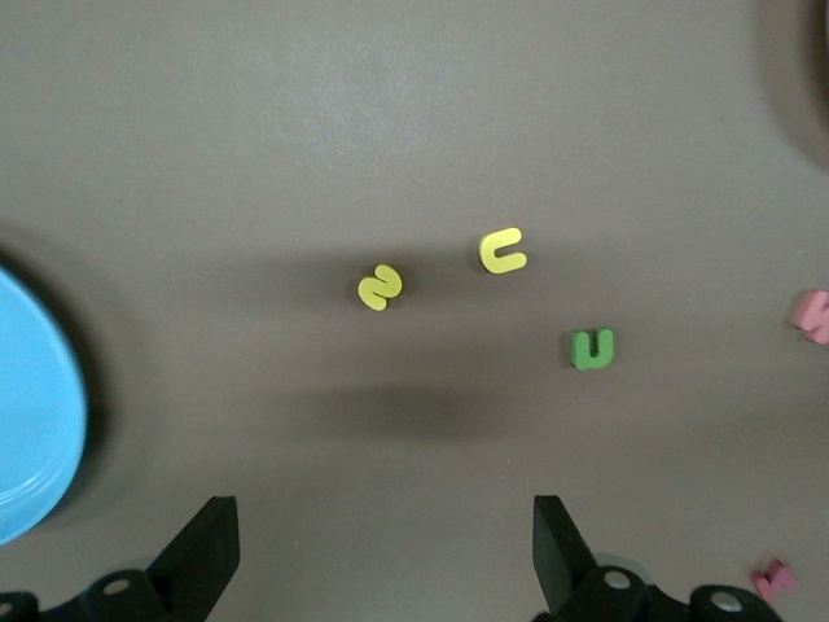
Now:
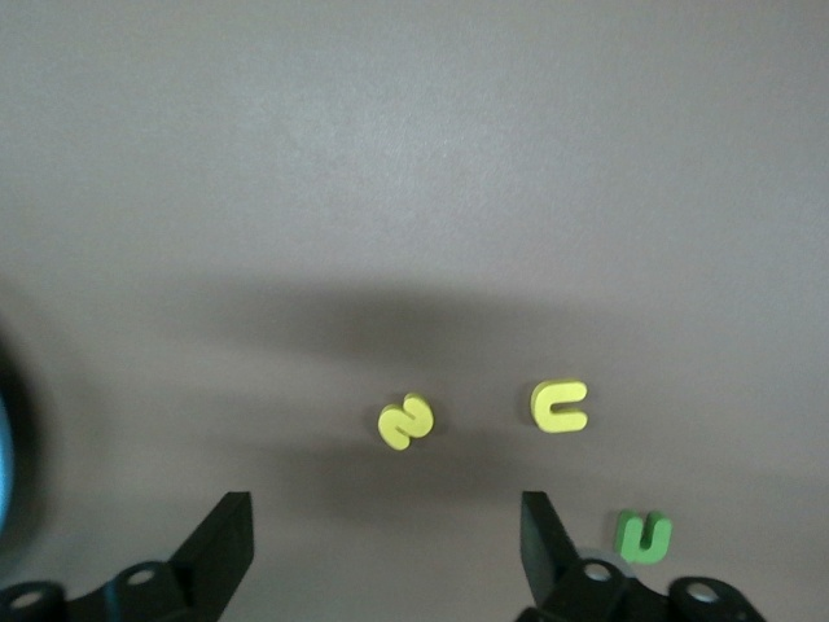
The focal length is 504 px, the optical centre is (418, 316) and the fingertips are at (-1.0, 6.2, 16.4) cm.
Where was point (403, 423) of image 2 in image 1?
[378, 287]
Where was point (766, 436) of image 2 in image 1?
[679, 247]
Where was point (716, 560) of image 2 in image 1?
[656, 357]
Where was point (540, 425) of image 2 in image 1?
[489, 269]
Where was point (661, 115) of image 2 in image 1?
out of view
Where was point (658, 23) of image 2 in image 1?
out of view
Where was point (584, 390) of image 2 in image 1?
[519, 233]
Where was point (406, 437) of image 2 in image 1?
[382, 299]
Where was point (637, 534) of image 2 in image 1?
[587, 346]
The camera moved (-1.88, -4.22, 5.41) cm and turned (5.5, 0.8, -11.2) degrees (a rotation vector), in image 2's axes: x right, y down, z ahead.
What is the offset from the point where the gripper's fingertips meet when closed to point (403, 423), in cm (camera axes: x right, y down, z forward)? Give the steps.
Match in image 1: (378, 287)
Lens distortion: small
Without the rotation = (378, 287) rotated by (-5.5, -0.8, 11.2) degrees = (373, 327)
Disparity in y = 327 - 423 = -96 px
Pixels from centre = 327 - 316 = 11 px
Depth = (focal length · move down - pixels from centre · move ahead) / disparity = (504 · (-4.22) - 11 · 5.41) / (-96) = (-2126.88 - 59.51) / (-96) = -2186.39 / (-96) = 22.8 cm
Right of the camera = (x - centre x) · depth / focal length = (403 - 418) · 22.8 / 504 = -0.7 cm
Down from the camera = (y - centre y) · depth / focal length = (423 - 316) · 22.8 / 504 = 4.8 cm
Offset = (right, down, depth) - fingertips = (-0.7, 4.8, 22.8) - (-1.0, 6.2, 16.4) = (0.3, -1.4, 6.4) cm
If I closed now, would that point be between the fingertips? no
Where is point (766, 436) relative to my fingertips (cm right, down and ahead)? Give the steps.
Match in image 1: (679, 247)
Lens distortion: small
Without the rotation = (679, 247) rotated by (-5.5, -0.8, 11.2) degrees = (673, 346)
Disparity in x = 673 - 766 = -93 px
Pixels from centre = 673 - 418 = 255 px
Depth = (focal length · move right - pixels from centre · move ahead) / disparity = (504 · (-1.88) - 255 · 5.41) / (-93) = (-947.52 - 1379.55) / (-93) = -2327.07 / (-93) = 25.0 cm
Right of the camera ≈ 17.4 cm
Down from the camera ≈ 6.0 cm
Offset = (right, down, depth) - fingertips = (17.4, 6.0, 25.0) - (-1.0, 6.2, 16.4) = (18.4, -0.2, 8.6) cm
If I closed now, would that point be between the fingertips? no
